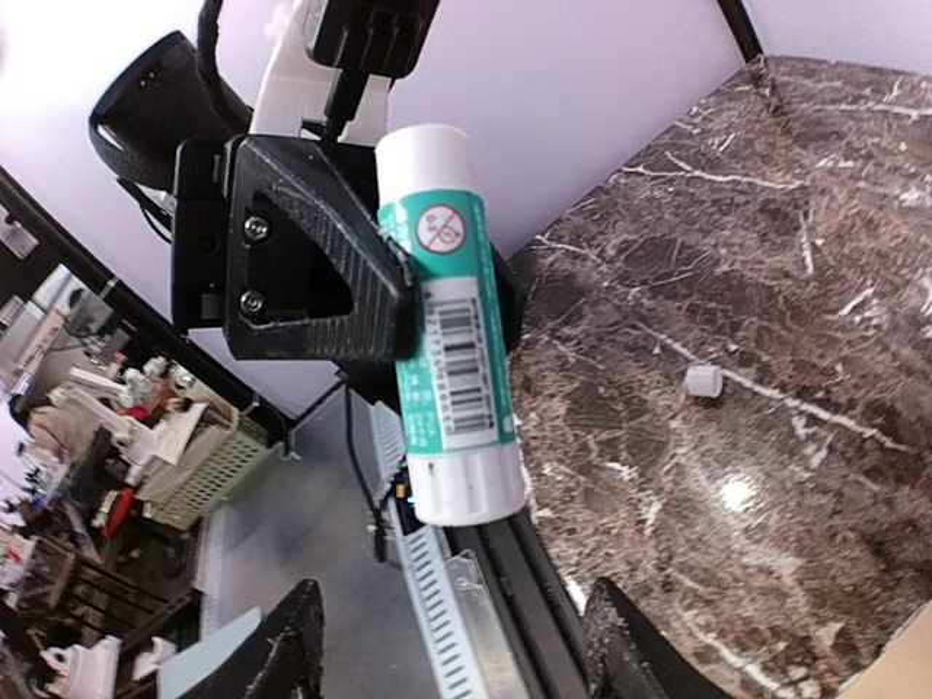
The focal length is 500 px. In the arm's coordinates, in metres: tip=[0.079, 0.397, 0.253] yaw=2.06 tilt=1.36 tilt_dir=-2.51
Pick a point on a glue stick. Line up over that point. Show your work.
Glue stick: at (463, 452)
Where the gripper would land: (690, 696)
Offset right in the image: about 0.017 m (as if seen from straight overhead; perspective puts the point's pixel left of the landing spot)
Offset up in the image: about 0.021 m
Image right, in the arm's axes = (cos(yaw), sin(yaw)) = (cos(2.06), sin(2.06)) = (-0.470, 0.883)
Image up, in the arm's axes = (-sin(yaw), cos(yaw)) = (-0.883, -0.470)
Move = offset right * image right + offset up * image up = 0.017 * (-0.470, 0.883) + 0.021 * (-0.883, -0.470) = (-0.027, 0.005) m
Goal = tip + move = (0.079, 0.397) + (-0.027, 0.005) = (0.052, 0.402) m
Distance to move = sqrt((-0.027)^2 + 0.005^2) = 0.027 m
Already lined up (within 0.02 m)? 0.027 >= 0.02, so no
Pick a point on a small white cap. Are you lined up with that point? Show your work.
Small white cap: at (704, 379)
Where the gripper would land: (690, 696)
Offset right in the image: about 0.076 m
Offset up in the image: about 0.210 m
Image right, in the arm's axes = (cos(yaw), sin(yaw)) = (cos(2.06), sin(2.06)) = (-0.470, 0.883)
Image up, in the arm's axes = (-sin(yaw), cos(yaw)) = (-0.883, -0.470)
Move = offset right * image right + offset up * image up = 0.076 * (-0.470, 0.883) + 0.210 * (-0.883, -0.470) = (-0.221, -0.032) m
Goal = tip + move = (0.079, 0.397) + (-0.221, -0.032) = (-0.142, 0.365) m
Distance to move = sqrt((-0.221)^2 + (-0.032)^2) = 0.223 m
Lined up (within 0.02 m)? 0.223 >= 0.02, so no
